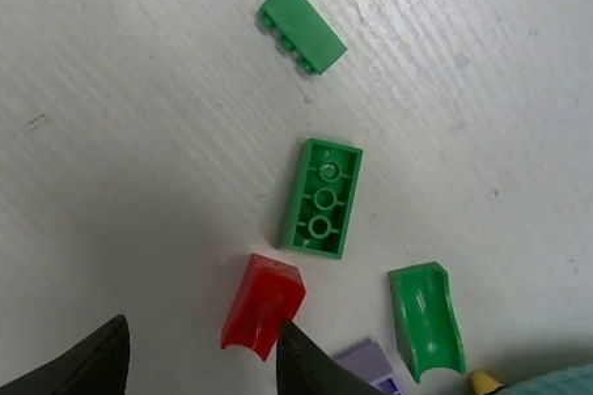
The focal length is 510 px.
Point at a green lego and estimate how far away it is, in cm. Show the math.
Position in the image: (288, 13)
Endpoints: (282, 46), (319, 13)
Span in the image = √((319 − 282)² + (46 − 13)²) = 50 px
True span ≈ 1.2 cm
Depth = focal length × true span / span in the image = 510 × 1.2 / 50 = 12.2 cm
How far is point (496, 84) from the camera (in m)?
0.14
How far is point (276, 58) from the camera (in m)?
0.14
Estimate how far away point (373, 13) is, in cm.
13.7
